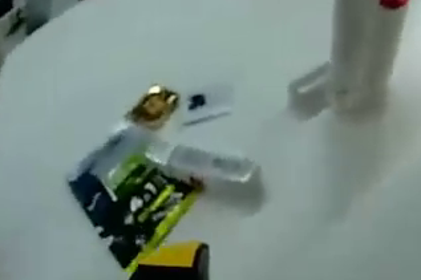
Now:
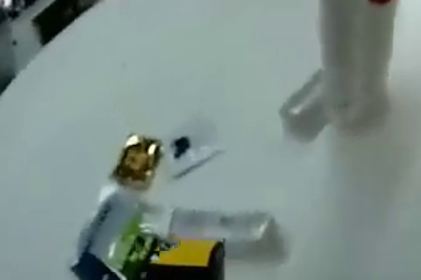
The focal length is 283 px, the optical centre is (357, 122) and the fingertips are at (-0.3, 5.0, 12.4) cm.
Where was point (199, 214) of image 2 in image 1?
[196, 152]
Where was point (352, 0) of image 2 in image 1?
[364, 3]
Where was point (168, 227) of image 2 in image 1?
[167, 159]
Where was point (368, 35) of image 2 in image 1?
[375, 35]
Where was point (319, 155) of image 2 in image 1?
[314, 132]
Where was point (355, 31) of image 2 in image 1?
[364, 30]
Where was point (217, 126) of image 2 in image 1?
[232, 91]
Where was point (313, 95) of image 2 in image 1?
[319, 80]
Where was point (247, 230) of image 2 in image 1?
[235, 172]
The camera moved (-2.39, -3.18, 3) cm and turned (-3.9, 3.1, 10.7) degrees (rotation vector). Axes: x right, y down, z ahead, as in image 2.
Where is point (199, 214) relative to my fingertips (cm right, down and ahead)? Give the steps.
In image 1: (196, 152)
Lens distortion: too large to triangulate
Estimated depth: about 18.2 cm
Right of the camera: about -11.9 cm
Down from the camera: about 7.0 cm
From the fingertips = (right, down, depth) - fingertips = (-11.9, 7.0, 18.2) - (-0.3, 5.0, 12.4) = (-11.6, 2.0, 5.8) cm
Is that point where the fingertips would close? no
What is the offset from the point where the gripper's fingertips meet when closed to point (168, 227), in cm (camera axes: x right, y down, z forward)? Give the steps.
In image 1: (167, 159)
Lens distortion: too large to triangulate
Estimated depth: about 17.2 cm
Right of the camera: about -14.7 cm
Down from the camera: about 8.2 cm
From the fingertips = (right, down, depth) - fingertips = (-14.7, 8.2, 17.2) - (-0.3, 5.0, 12.4) = (-14.4, 3.2, 4.8) cm
Is that point where the fingertips would close? no
